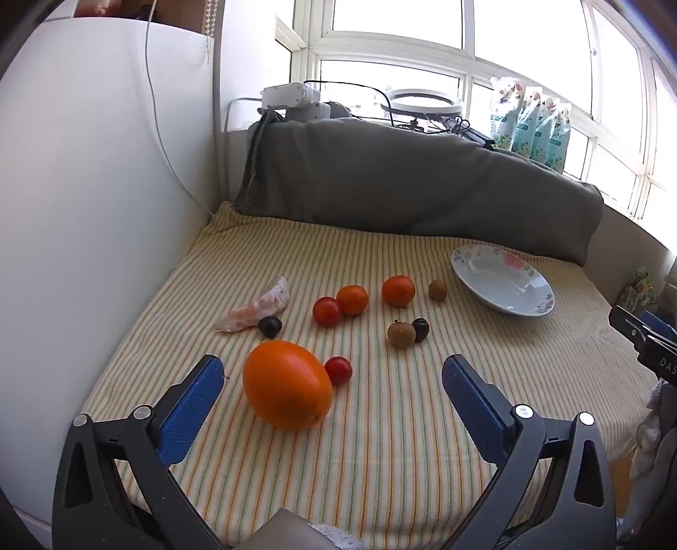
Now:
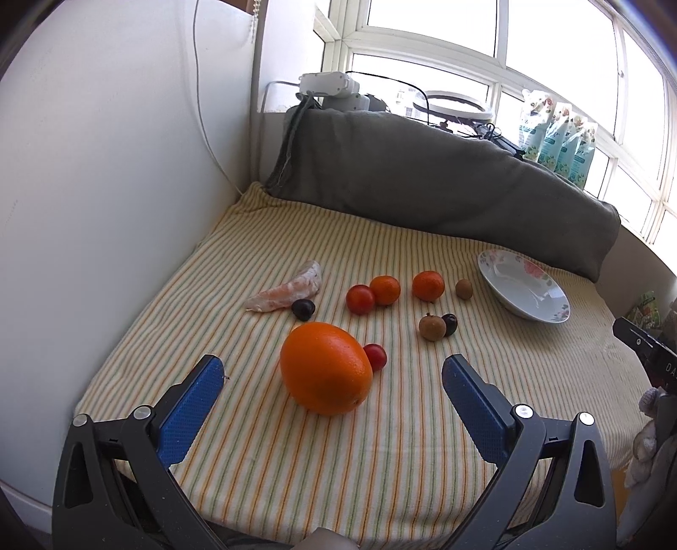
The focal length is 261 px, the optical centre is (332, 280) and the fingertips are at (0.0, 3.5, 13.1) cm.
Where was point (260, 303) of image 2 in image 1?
[228, 323]
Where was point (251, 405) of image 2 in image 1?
[222, 424]
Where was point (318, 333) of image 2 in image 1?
[274, 351]
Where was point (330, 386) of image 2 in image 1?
[288, 402]
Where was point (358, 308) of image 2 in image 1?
[324, 320]
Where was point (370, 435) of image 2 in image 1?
[337, 448]
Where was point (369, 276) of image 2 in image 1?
[338, 286]
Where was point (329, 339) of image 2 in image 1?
[285, 356]
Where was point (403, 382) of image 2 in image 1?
[371, 393]
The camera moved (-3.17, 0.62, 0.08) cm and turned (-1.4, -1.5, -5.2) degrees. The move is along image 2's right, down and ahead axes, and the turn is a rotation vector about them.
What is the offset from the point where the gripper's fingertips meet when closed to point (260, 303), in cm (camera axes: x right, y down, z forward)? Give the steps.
Same point in image 1: (228, 323)
Lens distortion: too large to triangulate
Estimated depth ≈ 25.7 cm
Right of the camera ≈ -7.4 cm
Down from the camera ≈ 2.3 cm
Offset = (right, down, depth) - fingertips = (-7.4, 2.3, 25.7) - (0.0, 3.5, 13.1) = (-7.4, -1.2, 12.6) cm
Between the fingers? no
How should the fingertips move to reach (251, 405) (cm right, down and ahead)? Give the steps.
Same point in image 1: (222, 424)
Lens distortion: too large to triangulate
Estimated depth ≈ 17.7 cm
Right of the camera ≈ -6.3 cm
Down from the camera ≈ 9.7 cm
Offset = (right, down, depth) - fingertips = (-6.3, 9.7, 17.7) - (0.0, 3.5, 13.1) = (-6.3, 6.2, 4.6) cm
Between the fingers? no
